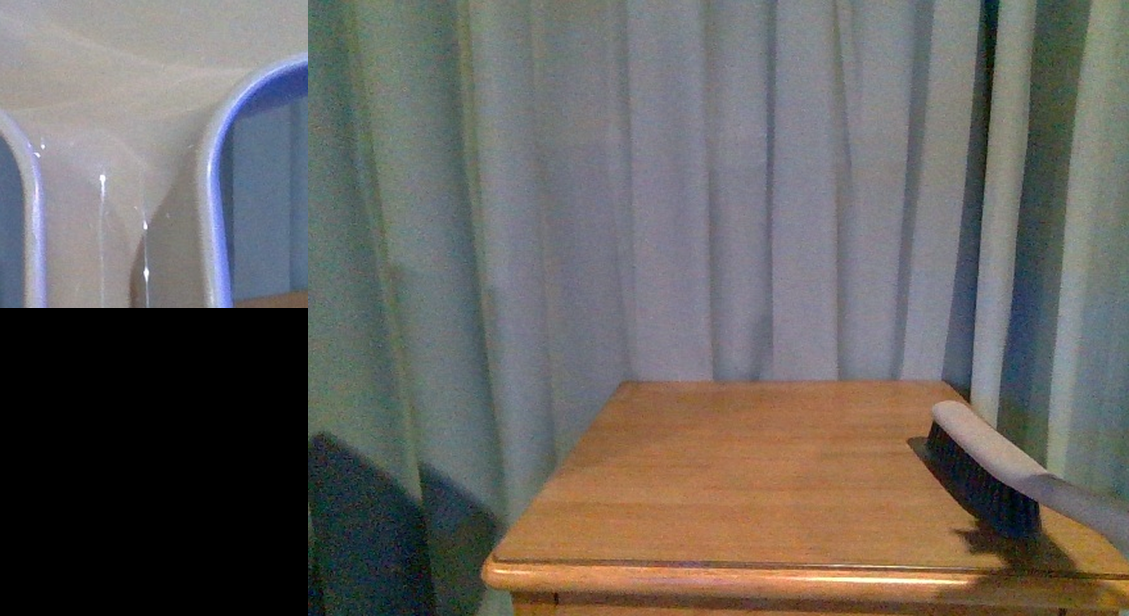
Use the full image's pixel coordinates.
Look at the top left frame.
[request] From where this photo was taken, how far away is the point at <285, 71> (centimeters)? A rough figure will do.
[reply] 8 cm
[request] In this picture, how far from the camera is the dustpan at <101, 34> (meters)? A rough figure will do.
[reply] 0.17 m
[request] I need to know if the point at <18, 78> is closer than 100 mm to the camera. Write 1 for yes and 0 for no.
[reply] 0
